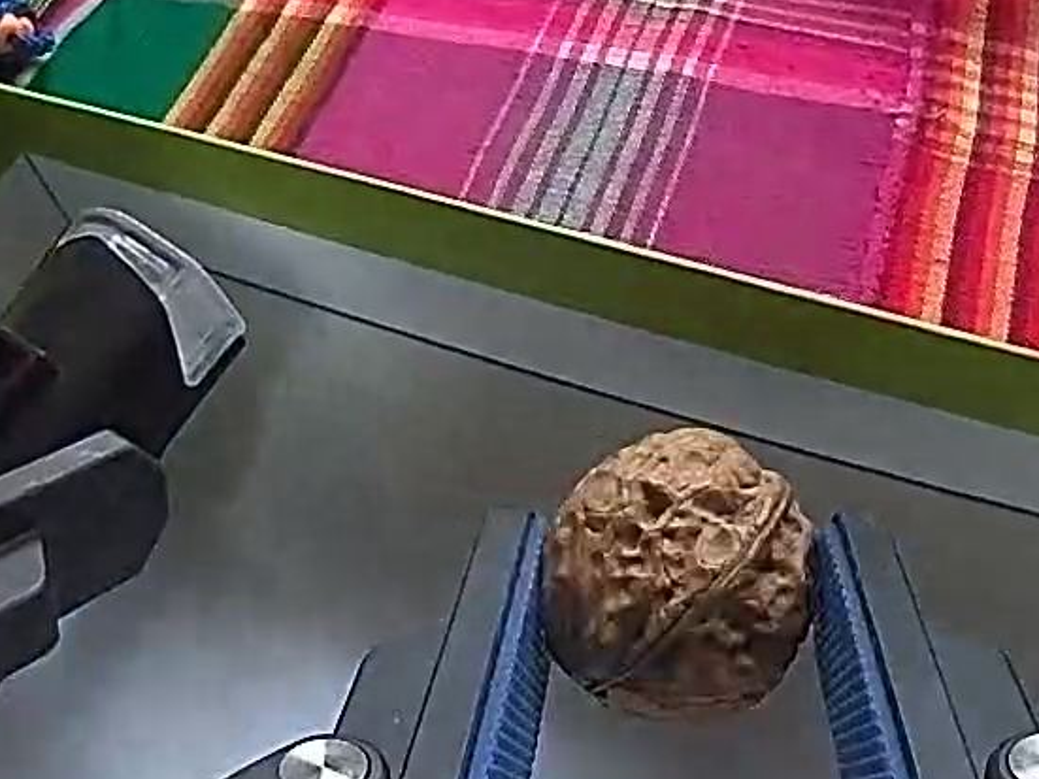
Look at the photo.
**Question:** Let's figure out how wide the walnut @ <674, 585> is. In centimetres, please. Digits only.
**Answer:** 2.5

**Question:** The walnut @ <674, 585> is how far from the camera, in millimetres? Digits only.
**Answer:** 105

